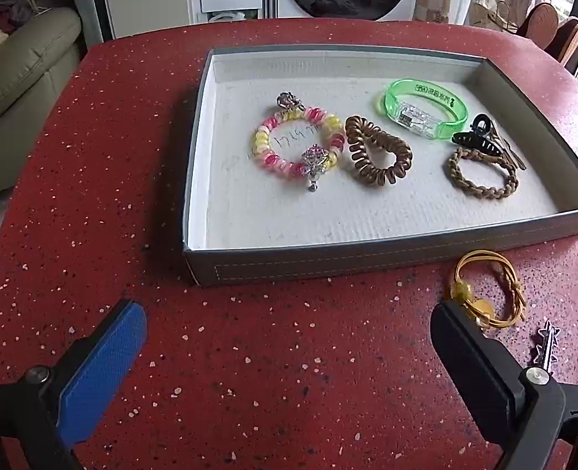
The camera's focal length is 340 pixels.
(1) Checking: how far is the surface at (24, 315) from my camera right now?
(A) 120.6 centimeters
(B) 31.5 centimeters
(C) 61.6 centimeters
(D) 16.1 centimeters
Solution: D
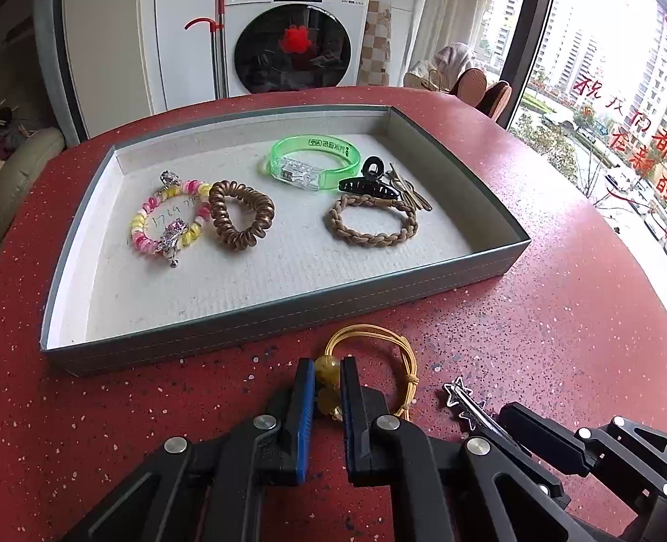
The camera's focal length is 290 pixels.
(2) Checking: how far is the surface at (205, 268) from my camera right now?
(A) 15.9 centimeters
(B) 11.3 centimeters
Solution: A
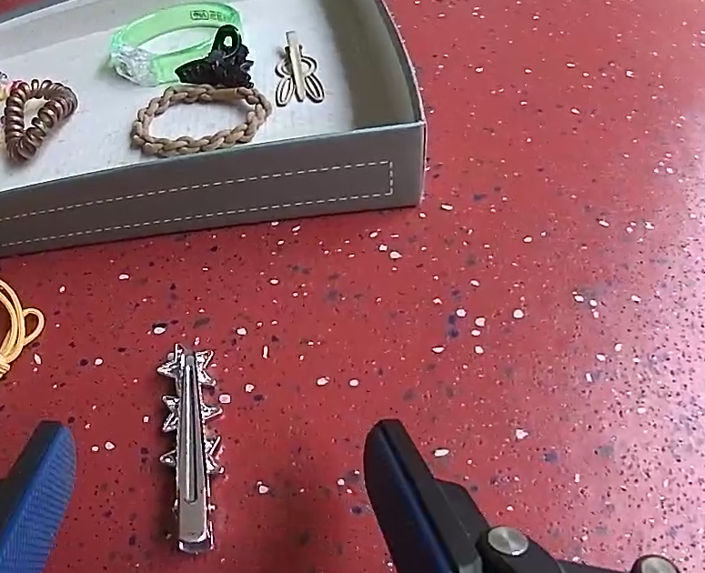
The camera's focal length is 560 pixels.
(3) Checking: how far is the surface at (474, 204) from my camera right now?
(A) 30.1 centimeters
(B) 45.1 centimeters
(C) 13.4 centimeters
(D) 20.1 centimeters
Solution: D
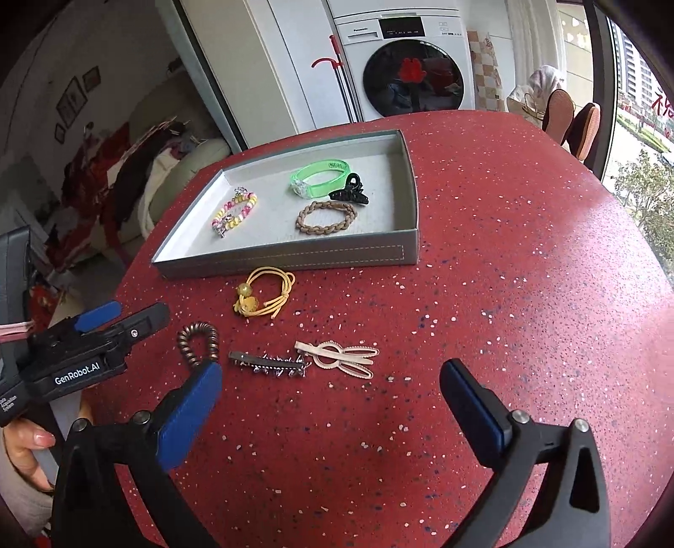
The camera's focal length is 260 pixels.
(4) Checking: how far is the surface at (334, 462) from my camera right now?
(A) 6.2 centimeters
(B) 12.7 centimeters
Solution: B
